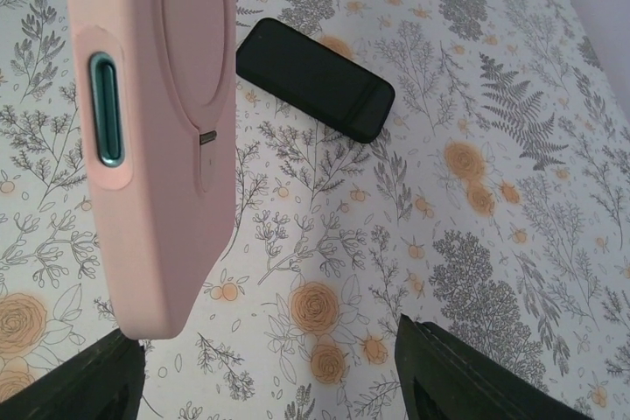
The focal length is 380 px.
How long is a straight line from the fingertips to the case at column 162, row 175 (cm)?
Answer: 5.2 cm
